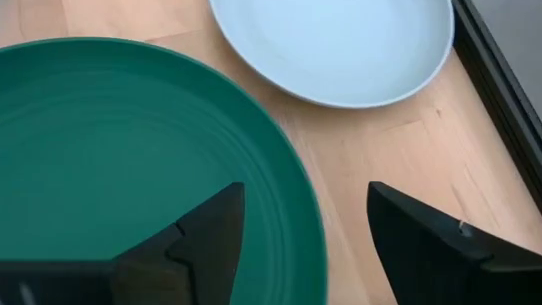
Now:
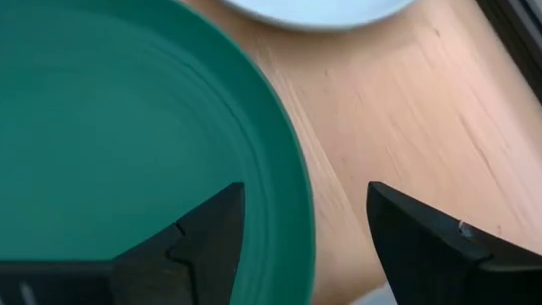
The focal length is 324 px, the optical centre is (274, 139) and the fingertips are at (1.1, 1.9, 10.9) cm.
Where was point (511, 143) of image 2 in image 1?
[496, 215]
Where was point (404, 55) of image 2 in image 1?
[409, 129]
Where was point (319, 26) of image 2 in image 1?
[339, 107]
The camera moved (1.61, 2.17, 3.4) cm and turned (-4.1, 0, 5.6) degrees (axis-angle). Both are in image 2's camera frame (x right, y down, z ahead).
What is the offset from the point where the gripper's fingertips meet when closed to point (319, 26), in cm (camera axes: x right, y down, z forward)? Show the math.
Match in image 1: (339, 107)
Lens distortion: small
With the camera's turn undone = (339, 107) rotated by (4.1, 0, -5.6) degrees = (335, 77)
Disparity in y = 77 − 26 = 51 px
Pixels from centre = 77 − 139 = -62 px
Depth = (focal length × move down − pixels from centre × move ahead) ÷ disparity = (324 × 2.17 − (-62) × 3.4) ÷ 51 = (703.08 − (-210.8)) ÷ 51 = 913.88 ÷ 51 = 17.9 cm
Right of the camera = (x − centre x) × depth ÷ focal length = (319 − 274) × 17.9 ÷ 324 = 2.5 cm
Down from the camera = (y − centre y) × depth ÷ focal length = (26 − 139) × 17.9 ÷ 324 = -6.2 cm
Offset = (right, down, depth) − fingertips = (2.5, -6.2, 17.9) − (1.1, 1.9, 10.9) = (1.4, -8.1, 7.0) cm
Would the fingertips close on that exact spot? no
